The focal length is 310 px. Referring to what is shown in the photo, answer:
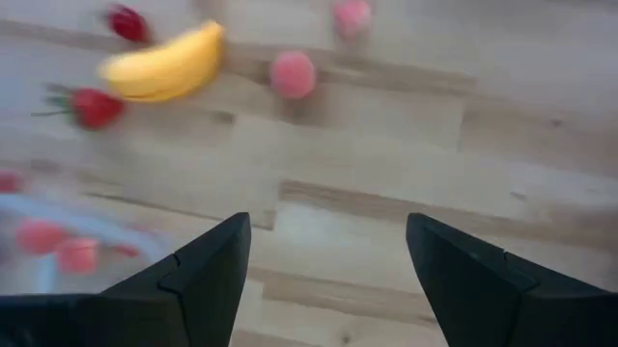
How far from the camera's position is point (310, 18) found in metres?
0.240

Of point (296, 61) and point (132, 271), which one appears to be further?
point (132, 271)

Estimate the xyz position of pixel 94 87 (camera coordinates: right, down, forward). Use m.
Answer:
(-0.174, -0.070, 0.256)

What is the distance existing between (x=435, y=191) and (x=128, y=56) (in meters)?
0.250

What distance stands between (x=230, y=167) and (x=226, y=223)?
0.532 ft

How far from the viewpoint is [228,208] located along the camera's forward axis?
25.5cm

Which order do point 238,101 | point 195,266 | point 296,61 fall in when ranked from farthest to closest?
1. point 238,101
2. point 296,61
3. point 195,266

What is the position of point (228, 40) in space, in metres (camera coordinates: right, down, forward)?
(-0.061, -0.104, 0.245)

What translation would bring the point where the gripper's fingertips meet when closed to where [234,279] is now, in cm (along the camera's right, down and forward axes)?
(-3.0, 1.0, -2.4)

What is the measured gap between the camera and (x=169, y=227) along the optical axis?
0.851 ft

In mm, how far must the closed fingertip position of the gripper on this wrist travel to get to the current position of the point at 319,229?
143

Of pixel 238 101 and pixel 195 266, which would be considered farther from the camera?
pixel 238 101

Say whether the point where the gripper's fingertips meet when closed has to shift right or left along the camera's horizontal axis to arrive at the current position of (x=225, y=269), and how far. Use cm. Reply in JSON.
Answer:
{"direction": "left", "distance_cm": 3.1}

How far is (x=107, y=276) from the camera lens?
26.5cm

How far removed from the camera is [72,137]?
0.260 m

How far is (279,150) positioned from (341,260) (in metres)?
0.100

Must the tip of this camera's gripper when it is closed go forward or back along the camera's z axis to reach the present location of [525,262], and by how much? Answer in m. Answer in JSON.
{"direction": "back", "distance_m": 0.038}

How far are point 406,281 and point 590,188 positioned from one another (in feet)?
0.505

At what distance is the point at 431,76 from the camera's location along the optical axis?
0.236 m

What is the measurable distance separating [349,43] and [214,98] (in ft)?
0.369

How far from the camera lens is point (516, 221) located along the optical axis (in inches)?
9.40

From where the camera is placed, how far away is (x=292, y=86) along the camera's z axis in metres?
0.224

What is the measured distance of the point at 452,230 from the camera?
0.297 feet

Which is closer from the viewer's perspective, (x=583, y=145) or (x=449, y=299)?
(x=449, y=299)

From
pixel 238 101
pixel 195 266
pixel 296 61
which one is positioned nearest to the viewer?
pixel 195 266

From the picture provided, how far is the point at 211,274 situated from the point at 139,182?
22.2 centimetres

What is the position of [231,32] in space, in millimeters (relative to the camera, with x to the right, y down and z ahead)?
(-59, -110, 245)
